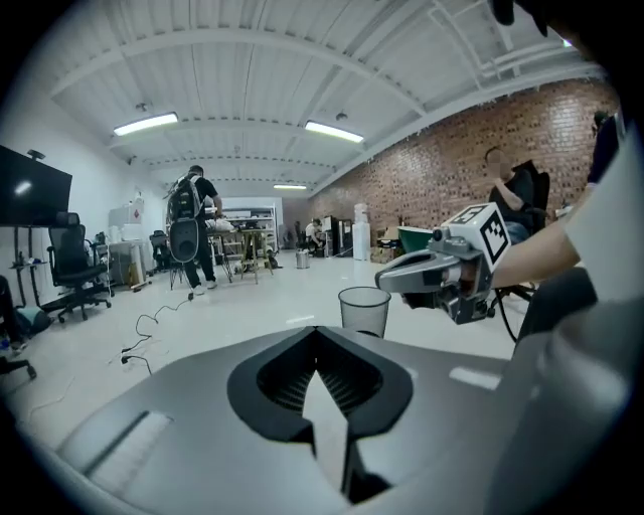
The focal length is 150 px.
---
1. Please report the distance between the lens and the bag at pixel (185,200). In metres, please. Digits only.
1.24
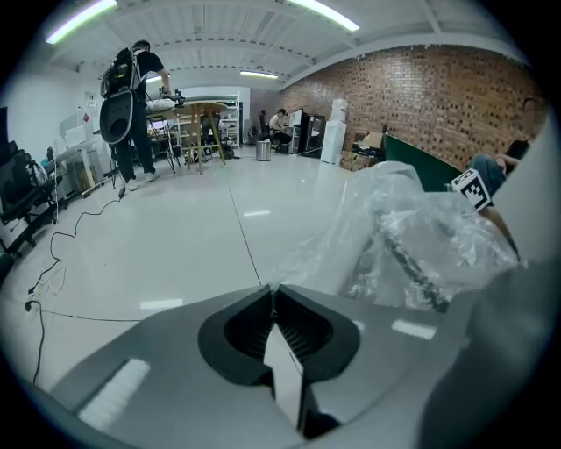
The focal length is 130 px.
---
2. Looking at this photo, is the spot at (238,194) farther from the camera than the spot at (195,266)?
yep
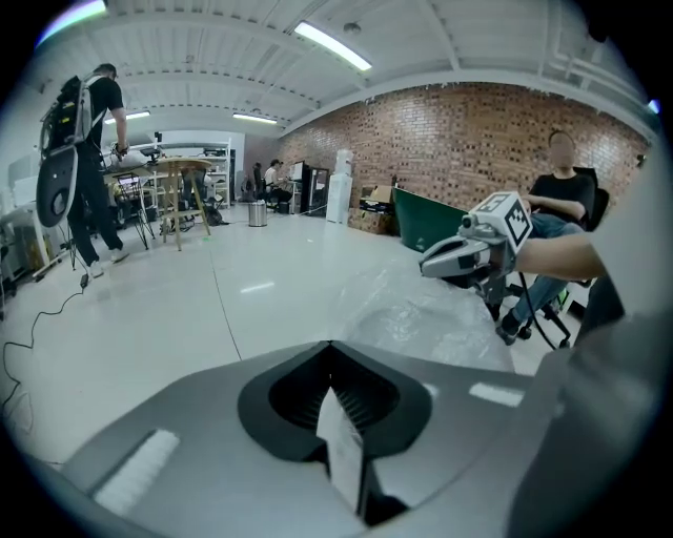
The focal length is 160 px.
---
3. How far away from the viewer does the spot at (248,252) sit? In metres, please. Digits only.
1.10
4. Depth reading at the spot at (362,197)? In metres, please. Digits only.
2.28
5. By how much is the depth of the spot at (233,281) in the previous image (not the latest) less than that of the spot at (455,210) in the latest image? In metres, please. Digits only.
0.89
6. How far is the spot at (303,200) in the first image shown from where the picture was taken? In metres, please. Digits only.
6.94
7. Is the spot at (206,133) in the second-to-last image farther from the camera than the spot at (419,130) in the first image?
yep
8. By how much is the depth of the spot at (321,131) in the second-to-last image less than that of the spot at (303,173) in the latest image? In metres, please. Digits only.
0.53
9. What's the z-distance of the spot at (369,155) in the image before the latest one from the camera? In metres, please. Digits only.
1.66
